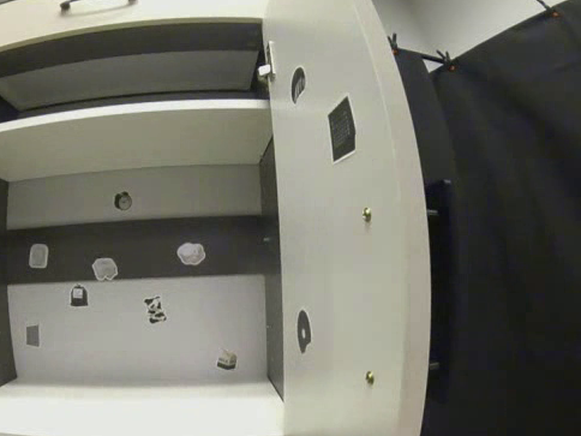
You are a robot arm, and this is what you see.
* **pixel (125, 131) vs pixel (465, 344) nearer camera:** pixel (125, 131)
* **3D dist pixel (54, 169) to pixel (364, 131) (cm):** 66
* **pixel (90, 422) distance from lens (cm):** 40
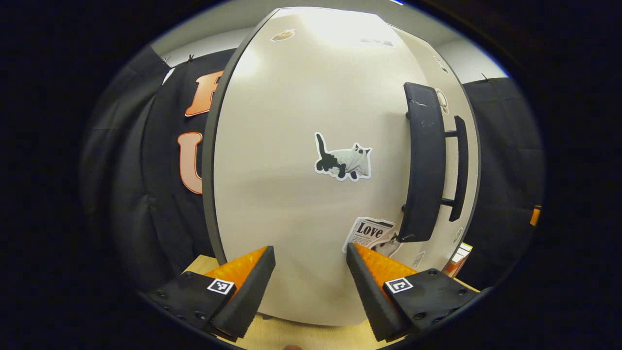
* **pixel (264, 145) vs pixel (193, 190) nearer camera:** pixel (264, 145)
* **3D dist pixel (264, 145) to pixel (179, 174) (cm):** 68
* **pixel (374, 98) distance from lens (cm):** 13
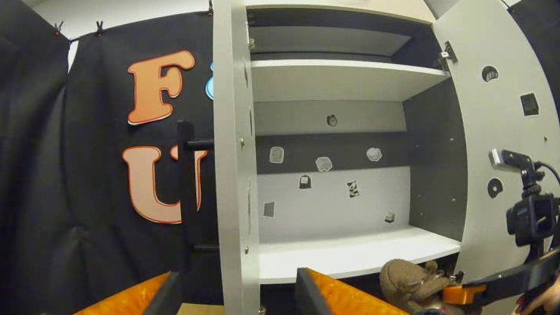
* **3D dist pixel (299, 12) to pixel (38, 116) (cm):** 100
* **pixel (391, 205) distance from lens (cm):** 78
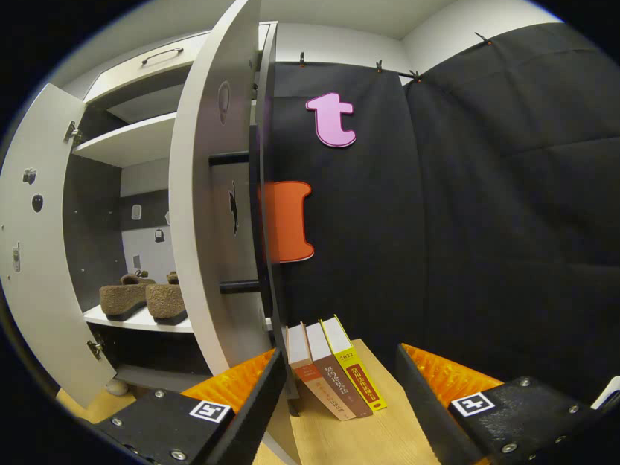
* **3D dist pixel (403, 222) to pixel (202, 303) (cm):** 100
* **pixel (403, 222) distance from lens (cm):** 100
